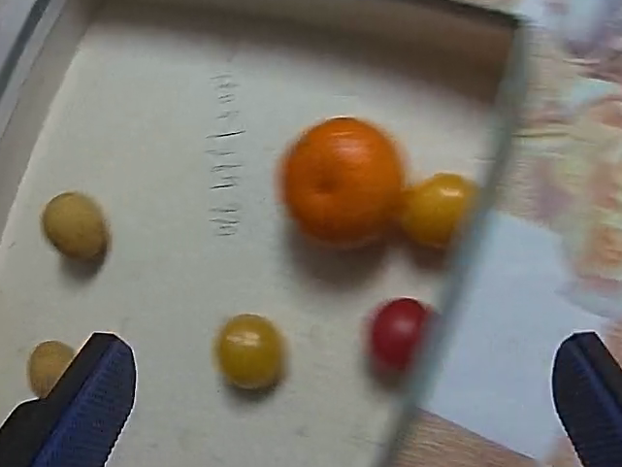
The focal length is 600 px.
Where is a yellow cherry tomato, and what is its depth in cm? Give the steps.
Pixel: (250, 353)
Edges: (215, 351), (284, 351)
Apparent size = 284 - 215 = 69 px
True size: about 2.2 cm
Distance = focal length * true size / apparent size = 600 * 2.2 / 69 = 19.1 cm
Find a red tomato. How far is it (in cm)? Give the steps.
Pixel: (396, 327)
Edges: (380, 371), (408, 298)
Apparent size = sqrt((408 - 380)^2 + (371 - 298)^2) = 78 px
True size: about 2.3 cm
Distance = focal length * true size / apparent size = 600 * 2.3 / 78 = 17.7 cm
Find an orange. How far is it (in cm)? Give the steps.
Pixel: (343, 174)
Edges: (342, 117), (342, 246)
Apparent size = 246 - 117 = 129 px
True size: about 3.6 cm
Distance = focal length * true size / apparent size = 600 * 3.6 / 129 = 16.7 cm
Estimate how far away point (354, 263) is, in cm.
19.1
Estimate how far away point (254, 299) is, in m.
0.20
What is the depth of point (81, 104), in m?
0.25
